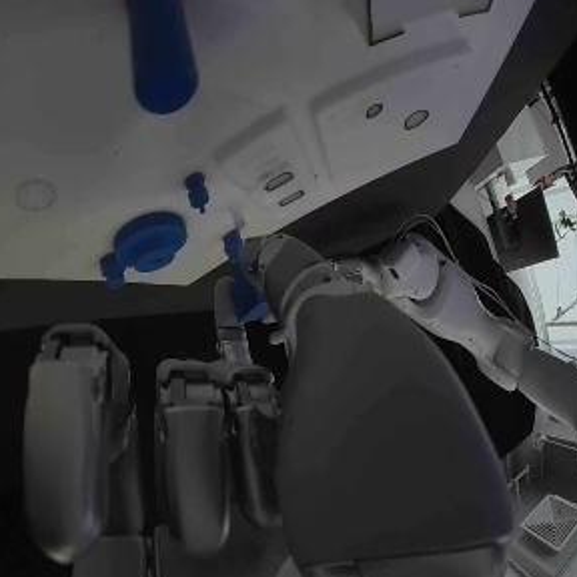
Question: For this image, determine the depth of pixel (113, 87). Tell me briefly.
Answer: Its depth is about 8.3 centimetres.

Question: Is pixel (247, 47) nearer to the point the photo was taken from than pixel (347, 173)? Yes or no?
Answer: yes

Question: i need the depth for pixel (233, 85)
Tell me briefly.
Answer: 12.3 centimetres, roughly.

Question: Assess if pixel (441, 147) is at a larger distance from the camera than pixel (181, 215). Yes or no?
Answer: yes

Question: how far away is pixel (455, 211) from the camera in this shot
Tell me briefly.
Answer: Approximately 133.0 centimetres.

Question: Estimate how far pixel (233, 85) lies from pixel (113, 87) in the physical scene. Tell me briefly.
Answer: Somewhere around 6.0 centimetres.

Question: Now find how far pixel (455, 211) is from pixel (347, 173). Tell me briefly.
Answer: It comes to 141.4 centimetres.

